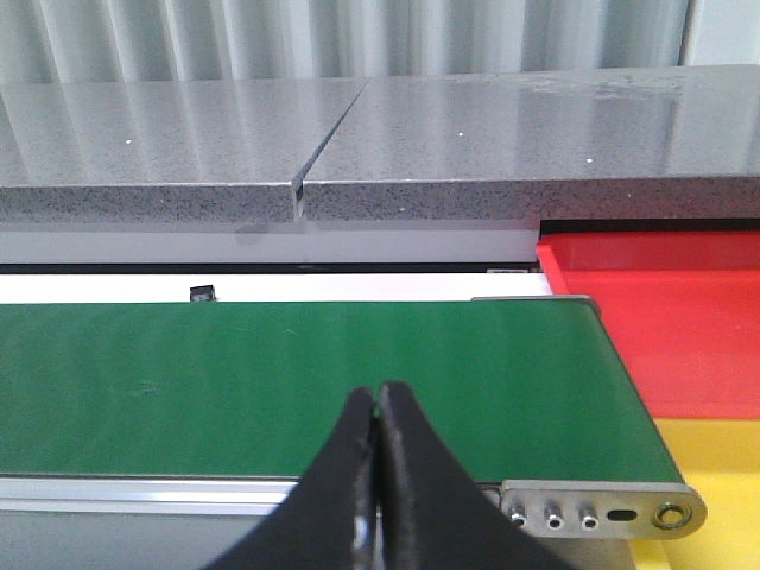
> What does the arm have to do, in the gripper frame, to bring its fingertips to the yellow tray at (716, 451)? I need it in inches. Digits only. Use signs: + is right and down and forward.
7.2, 5.3, 6.8
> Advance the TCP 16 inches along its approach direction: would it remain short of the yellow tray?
No.
